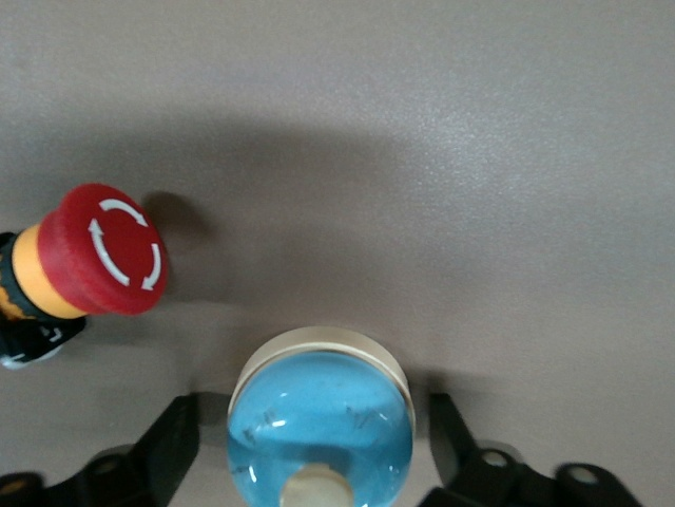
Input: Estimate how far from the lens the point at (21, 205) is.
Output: 0.129 m.
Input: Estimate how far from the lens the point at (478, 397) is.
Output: 0.145 m.
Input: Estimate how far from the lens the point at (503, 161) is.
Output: 0.126 m.
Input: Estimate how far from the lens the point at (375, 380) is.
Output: 0.120 m.
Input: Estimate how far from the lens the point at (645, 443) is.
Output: 0.149 m.
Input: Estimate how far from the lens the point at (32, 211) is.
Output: 0.130 m.
